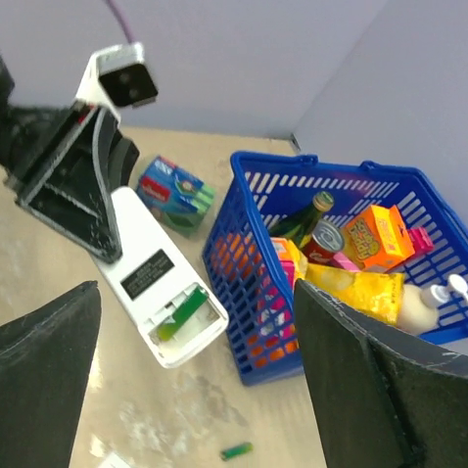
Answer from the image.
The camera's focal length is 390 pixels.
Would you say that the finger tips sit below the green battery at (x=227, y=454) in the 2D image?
no
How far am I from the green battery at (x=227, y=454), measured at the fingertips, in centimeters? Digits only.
41.3
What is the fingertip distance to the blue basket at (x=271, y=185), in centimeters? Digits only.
44.8
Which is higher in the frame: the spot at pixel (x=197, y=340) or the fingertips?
the fingertips
